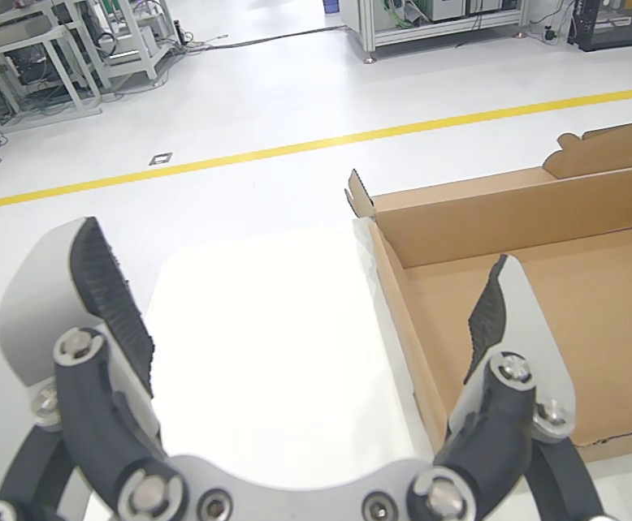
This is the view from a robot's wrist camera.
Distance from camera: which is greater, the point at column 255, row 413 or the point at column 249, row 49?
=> The more distant is the point at column 249, row 49.
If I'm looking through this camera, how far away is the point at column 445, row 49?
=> About 2.77 meters from the camera.
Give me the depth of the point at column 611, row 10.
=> About 2.42 meters from the camera.
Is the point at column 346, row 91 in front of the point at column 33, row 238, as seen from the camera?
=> no
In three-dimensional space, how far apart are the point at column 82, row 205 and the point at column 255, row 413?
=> The distance is about 2.12 meters.
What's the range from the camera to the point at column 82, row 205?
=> It's about 2.01 meters away.
